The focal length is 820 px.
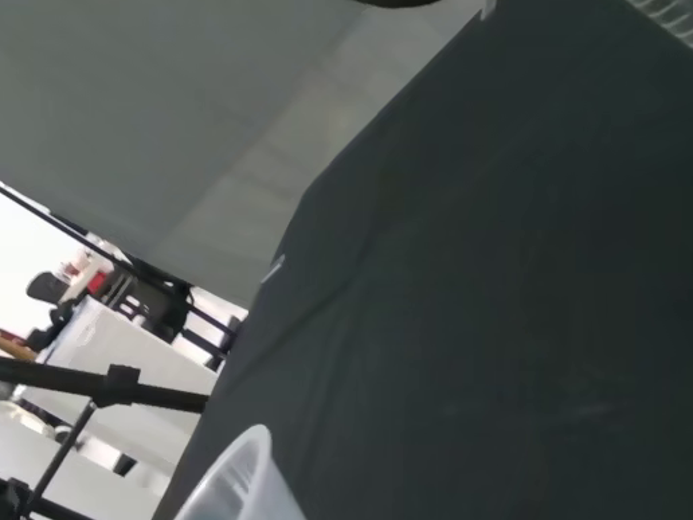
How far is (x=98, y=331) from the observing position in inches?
87.30

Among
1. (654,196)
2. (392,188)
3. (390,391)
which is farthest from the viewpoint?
(392,188)

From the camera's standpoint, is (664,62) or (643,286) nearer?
(643,286)

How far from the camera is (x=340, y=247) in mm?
698

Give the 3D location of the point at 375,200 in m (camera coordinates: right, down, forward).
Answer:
(0.024, -0.050, 0.693)

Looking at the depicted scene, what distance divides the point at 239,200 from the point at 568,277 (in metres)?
1.522

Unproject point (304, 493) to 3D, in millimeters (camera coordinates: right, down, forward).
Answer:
(-23, 130, 459)

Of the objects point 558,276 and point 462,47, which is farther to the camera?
point 462,47

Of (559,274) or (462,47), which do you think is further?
(462,47)

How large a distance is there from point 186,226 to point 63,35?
52.2 cm

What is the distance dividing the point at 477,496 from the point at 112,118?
1.526 m

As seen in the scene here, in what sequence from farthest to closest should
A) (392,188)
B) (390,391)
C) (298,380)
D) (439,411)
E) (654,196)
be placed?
(392,188) > (298,380) > (390,391) > (439,411) > (654,196)

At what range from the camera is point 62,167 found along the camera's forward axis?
1822mm

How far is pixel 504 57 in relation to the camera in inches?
24.97

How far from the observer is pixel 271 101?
1.613 m

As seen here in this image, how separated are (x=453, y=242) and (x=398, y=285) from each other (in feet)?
0.176

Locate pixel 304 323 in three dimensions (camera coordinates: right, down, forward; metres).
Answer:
(-0.034, 0.050, 0.653)

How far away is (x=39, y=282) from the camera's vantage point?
413.7cm

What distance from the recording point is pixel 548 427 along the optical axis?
1.013ft

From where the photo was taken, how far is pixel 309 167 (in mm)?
1731

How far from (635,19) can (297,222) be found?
0.493 m

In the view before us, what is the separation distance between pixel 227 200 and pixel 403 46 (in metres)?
0.578

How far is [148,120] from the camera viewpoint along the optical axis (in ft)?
5.550
